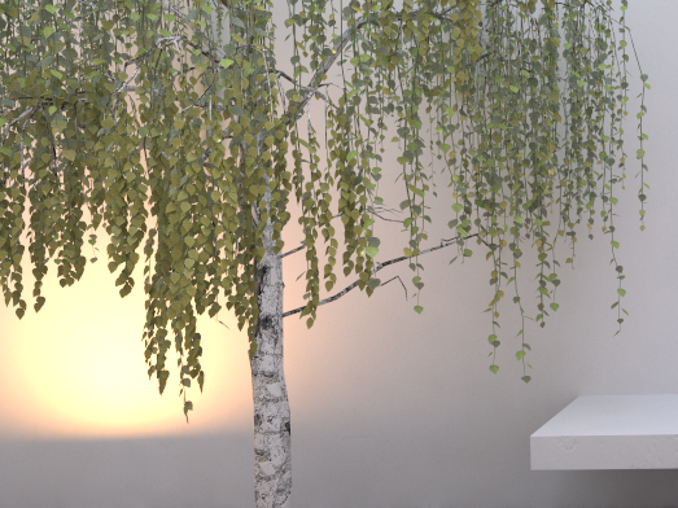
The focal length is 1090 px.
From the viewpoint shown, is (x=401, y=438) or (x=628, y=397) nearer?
(x=628, y=397)

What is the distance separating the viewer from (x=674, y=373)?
367cm

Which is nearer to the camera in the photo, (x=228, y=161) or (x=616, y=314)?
(x=228, y=161)

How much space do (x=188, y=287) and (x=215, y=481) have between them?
6.82 feet

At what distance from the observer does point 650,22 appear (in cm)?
366

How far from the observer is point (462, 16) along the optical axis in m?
2.79

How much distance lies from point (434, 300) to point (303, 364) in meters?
0.53

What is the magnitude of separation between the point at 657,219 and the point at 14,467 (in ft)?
8.21

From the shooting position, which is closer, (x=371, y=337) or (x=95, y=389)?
(x=371, y=337)

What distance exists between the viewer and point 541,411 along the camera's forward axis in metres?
3.87

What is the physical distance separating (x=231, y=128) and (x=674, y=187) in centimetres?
163

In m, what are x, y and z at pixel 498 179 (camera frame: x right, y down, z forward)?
(0.41, -0.21, 3.13)

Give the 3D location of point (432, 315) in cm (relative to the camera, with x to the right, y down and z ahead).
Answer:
(30, 21, 401)

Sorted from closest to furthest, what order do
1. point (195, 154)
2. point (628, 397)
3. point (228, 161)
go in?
point (195, 154), point (228, 161), point (628, 397)

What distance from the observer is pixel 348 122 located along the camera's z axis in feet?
8.82

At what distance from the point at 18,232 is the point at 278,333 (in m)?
0.96

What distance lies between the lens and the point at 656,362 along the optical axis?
146 inches

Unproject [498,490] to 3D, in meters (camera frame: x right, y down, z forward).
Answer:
(0.53, 0.84, 3.94)

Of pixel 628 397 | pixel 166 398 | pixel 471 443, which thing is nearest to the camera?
pixel 628 397

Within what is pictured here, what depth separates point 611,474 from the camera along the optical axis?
3.78 meters

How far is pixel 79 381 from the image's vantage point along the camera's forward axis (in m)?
4.53

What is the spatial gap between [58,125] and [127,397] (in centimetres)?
183

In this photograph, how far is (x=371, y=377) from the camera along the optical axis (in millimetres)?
4104
